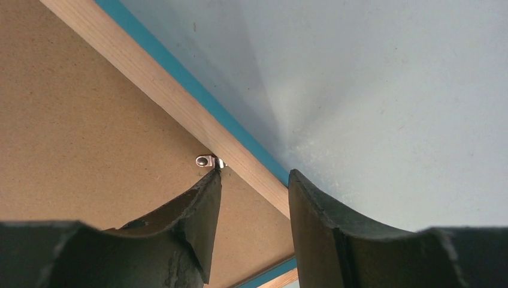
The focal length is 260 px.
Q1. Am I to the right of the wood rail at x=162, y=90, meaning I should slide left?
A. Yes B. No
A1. A

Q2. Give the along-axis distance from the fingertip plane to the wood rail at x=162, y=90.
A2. 0.010 m

